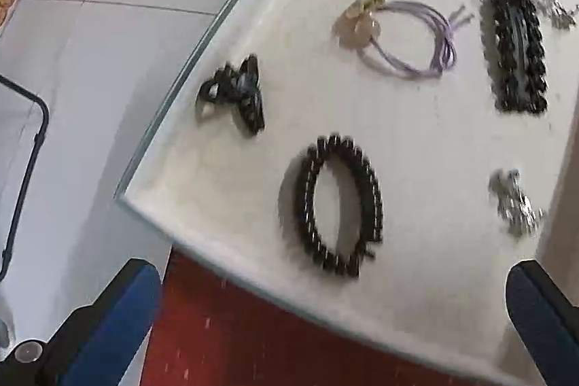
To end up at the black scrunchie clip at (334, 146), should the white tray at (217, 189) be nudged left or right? right
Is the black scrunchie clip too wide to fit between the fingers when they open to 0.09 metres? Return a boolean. false
